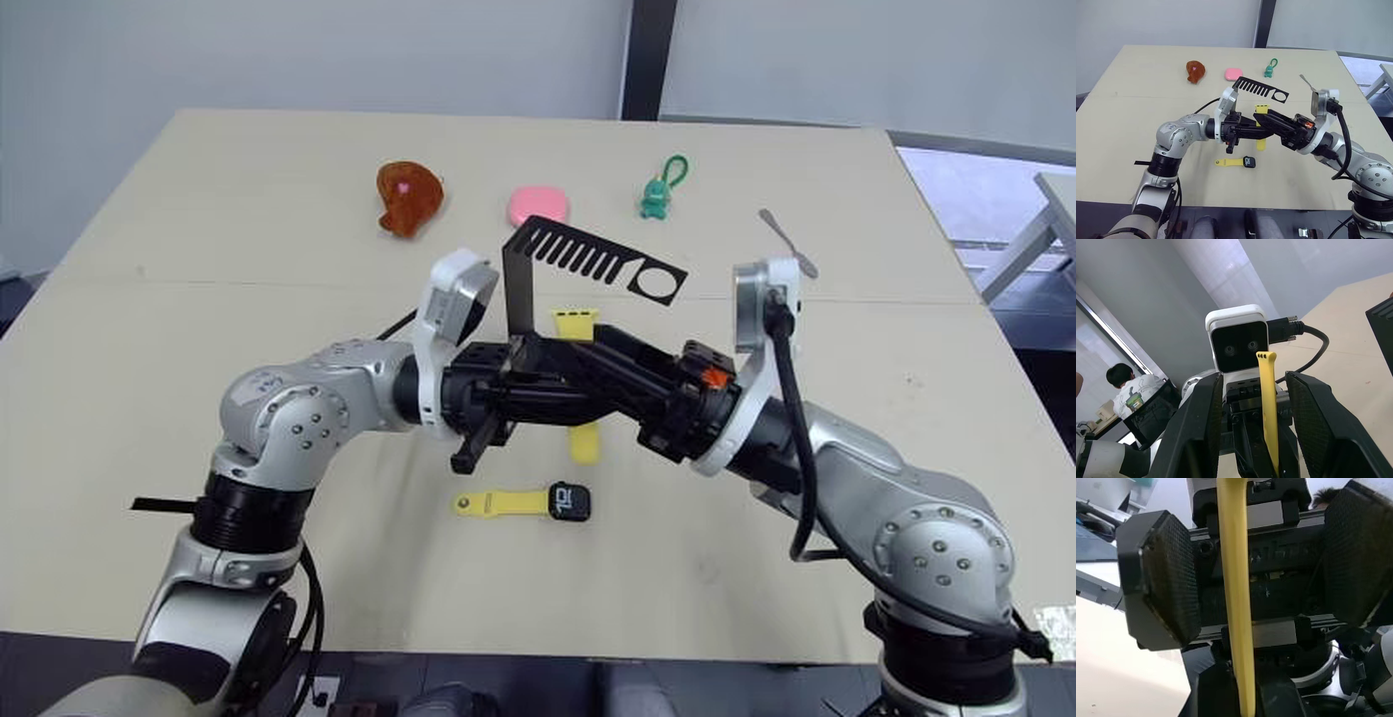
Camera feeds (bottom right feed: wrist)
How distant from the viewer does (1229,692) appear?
0.235 feet

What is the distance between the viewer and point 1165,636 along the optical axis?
83 mm

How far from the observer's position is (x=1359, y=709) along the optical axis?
0.304 metres

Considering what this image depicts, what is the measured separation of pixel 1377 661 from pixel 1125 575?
280 mm

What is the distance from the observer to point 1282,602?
0.129m

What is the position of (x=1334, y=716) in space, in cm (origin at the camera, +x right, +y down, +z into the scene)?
(7.9, 9.5, 30.2)

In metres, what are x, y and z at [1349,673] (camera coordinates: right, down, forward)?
(0.093, 0.063, 0.312)

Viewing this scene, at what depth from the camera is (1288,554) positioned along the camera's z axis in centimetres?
12.8

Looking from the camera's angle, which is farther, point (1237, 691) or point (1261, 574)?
point (1261, 574)

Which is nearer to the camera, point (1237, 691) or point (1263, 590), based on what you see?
point (1237, 691)

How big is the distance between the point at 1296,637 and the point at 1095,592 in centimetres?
78.4

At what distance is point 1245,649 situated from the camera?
0.067 m

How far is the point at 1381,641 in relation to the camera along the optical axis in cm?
31.8

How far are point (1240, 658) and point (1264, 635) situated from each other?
72 millimetres

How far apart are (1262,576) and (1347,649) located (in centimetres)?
22.0

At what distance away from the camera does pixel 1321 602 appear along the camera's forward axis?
12.9 cm

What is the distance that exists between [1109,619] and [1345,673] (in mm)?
390

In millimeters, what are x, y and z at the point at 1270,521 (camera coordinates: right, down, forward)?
(12, -26, 135)

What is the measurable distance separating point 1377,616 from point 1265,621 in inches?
2.14

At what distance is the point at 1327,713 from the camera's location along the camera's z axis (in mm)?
300
